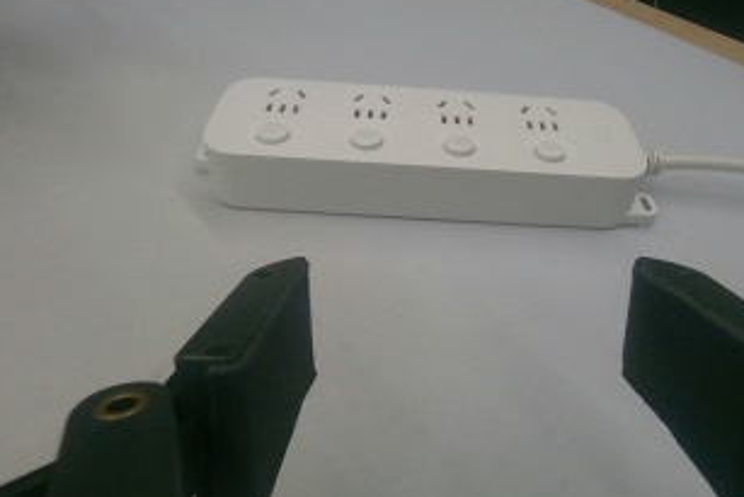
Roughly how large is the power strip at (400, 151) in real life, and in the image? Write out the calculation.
Actual size: about 19.6 cm
Edges: (205, 139), (645, 168)
Apparent size = sqrt((645 - 205)^2 + (168 - 139)^2) = 441 px
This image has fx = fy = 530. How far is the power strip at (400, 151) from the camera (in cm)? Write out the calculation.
Depth = focal length * actual size / apparent size = 530 * 19.6 / 441 = 23.6 cm
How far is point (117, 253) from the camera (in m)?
0.221
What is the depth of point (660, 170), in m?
0.265
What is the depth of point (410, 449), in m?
0.173
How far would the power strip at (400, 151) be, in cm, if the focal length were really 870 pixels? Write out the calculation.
Depth = focal length * actual size / apparent size = 870 * 19.6 / 441 = 38.7 cm
